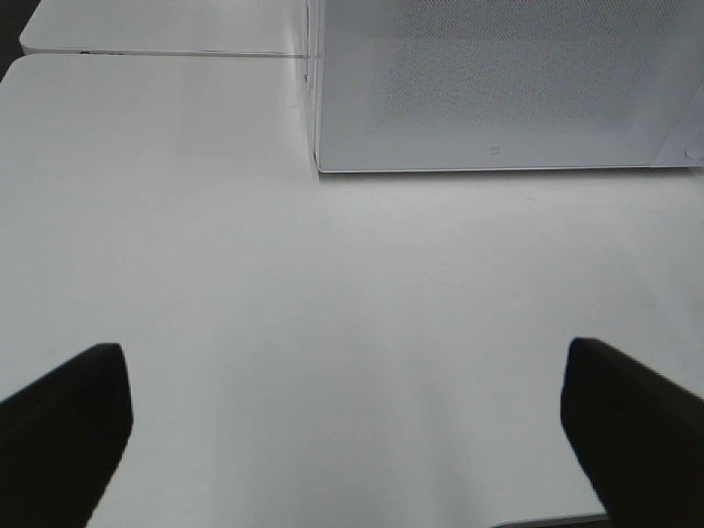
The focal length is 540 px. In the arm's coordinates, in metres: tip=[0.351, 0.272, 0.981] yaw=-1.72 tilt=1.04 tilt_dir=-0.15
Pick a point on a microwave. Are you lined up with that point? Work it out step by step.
Microwave: pixel (495, 89)
Where the gripper would land if lowered vertically: below the image
Offset right in the image ≈ 0.130 m
Offset up in the image ≈ 0.345 m
Image right, in the arm's axes = (cos(yaw), sin(yaw)) = (cos(-1.72), sin(-1.72)) = (-0.149, -0.989)
Image up, in the arm's axes = (-sin(yaw), cos(yaw)) = (0.989, -0.149)
Move = offset right × image right + offset up × image up = 0.130 × (-0.149, -0.989) + 0.345 × (0.989, -0.149) = (0.322, -0.180) m
Goal = tip + move = (0.351, 0.272) + (0.322, -0.180) = (0.673, 0.092) m
Length of the move = √(0.322² + (-0.180)²) = 0.369 m
Lined up (within 0.02 m)? 0.369 ≥ 0.02, so no
